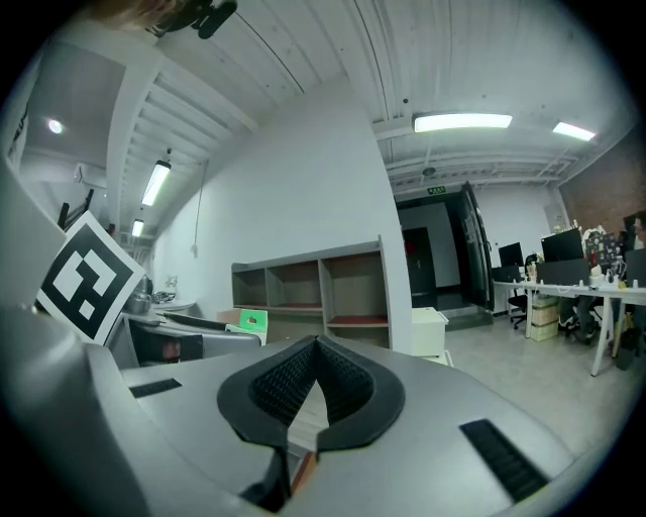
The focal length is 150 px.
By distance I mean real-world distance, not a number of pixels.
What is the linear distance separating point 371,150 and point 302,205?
0.489 m

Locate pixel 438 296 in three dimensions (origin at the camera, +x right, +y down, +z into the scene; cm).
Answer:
(338.0, 107.9, 364.7)

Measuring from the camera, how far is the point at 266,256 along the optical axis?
91.6 centimetres

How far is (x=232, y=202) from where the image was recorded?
3.746 ft

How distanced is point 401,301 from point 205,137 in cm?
241.2

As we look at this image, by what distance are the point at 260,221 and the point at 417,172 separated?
2577mm

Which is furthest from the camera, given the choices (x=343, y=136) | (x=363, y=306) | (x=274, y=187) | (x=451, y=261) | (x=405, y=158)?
(x=451, y=261)

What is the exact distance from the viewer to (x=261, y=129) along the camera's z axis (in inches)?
44.00

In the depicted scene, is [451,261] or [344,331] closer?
[344,331]

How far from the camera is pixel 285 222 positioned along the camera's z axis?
877 millimetres

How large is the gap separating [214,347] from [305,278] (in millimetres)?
696

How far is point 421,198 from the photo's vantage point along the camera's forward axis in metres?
2.686

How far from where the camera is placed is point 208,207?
4.416 feet

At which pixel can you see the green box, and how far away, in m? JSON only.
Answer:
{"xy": [251, 321], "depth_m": 0.181}

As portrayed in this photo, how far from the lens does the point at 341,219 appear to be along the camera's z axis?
0.734m

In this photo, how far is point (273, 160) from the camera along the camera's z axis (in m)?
0.987

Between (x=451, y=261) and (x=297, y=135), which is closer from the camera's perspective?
(x=297, y=135)

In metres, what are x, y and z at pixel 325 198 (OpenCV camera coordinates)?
(0.028, -0.322, 0.779)
